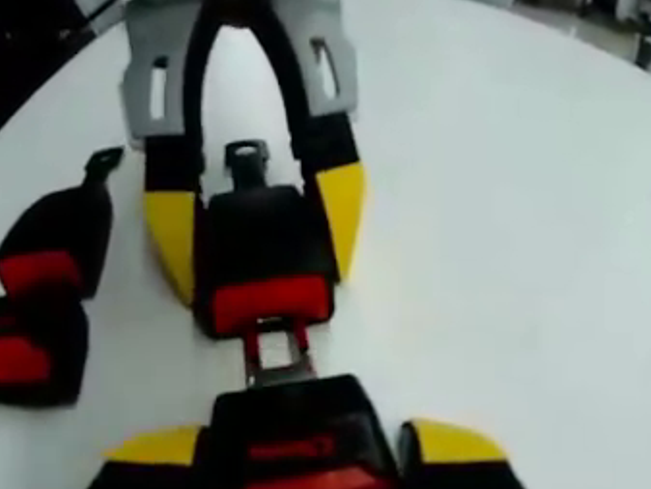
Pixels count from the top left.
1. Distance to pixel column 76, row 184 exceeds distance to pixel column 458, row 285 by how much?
approximately 6.5cm
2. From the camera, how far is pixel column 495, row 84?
approximately 41.2cm
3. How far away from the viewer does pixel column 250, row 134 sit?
approximately 29.1cm
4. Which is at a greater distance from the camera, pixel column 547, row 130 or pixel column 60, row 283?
pixel column 547, row 130
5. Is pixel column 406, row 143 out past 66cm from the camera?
nope
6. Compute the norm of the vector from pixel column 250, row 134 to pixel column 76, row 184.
approximately 13.3cm
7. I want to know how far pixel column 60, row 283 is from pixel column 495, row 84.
approximately 45.4cm
